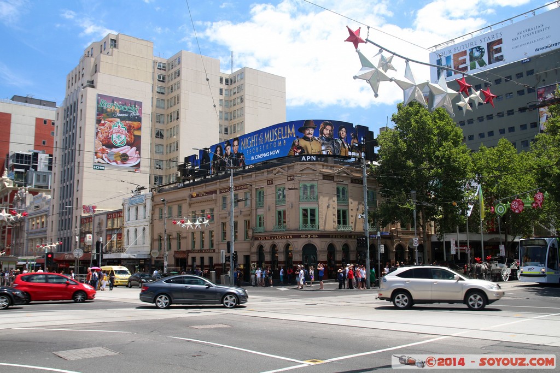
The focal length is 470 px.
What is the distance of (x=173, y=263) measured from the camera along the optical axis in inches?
2242

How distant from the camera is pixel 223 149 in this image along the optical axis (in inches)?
2201

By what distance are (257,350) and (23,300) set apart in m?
15.2

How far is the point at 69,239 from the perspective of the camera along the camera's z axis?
78188mm

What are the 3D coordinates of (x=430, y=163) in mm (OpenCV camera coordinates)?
(13660, -2140, 42750)

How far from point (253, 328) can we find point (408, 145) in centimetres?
3358

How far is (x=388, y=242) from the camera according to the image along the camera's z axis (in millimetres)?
48281

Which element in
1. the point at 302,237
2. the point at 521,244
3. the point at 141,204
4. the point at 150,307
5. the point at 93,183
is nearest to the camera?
the point at 150,307

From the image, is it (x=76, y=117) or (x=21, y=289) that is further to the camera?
(x=76, y=117)

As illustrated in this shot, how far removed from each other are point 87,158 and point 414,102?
54.4 metres

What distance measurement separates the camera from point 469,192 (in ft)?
142

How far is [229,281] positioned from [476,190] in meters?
24.2

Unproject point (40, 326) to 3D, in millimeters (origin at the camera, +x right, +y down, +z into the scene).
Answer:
(-6971, 4079, 13688)

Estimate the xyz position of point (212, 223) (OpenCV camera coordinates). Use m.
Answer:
(-7.36, 3.99, 51.19)

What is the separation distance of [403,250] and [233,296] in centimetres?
3364

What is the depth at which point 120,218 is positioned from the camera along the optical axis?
65.7 meters

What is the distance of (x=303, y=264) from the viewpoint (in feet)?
138

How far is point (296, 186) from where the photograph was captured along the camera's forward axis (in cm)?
4294

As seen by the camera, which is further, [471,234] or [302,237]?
[471,234]

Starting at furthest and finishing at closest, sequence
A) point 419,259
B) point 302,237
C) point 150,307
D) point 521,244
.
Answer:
point 419,259
point 302,237
point 521,244
point 150,307

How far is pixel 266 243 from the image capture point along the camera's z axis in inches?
1757

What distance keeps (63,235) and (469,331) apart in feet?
262
